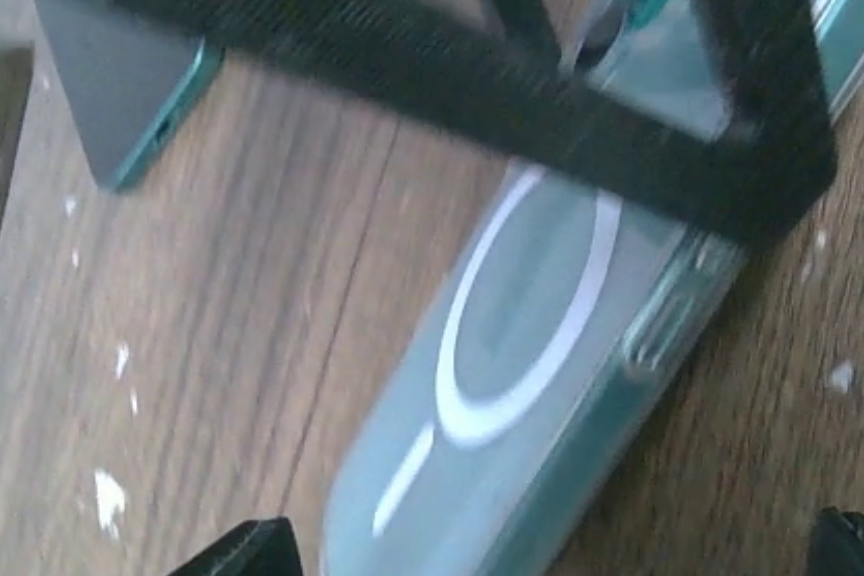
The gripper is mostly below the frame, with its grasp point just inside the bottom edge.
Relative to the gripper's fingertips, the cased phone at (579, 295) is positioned 0.4 centimeters to the right, 1.8 centimeters up and 3.5 centimeters forward.
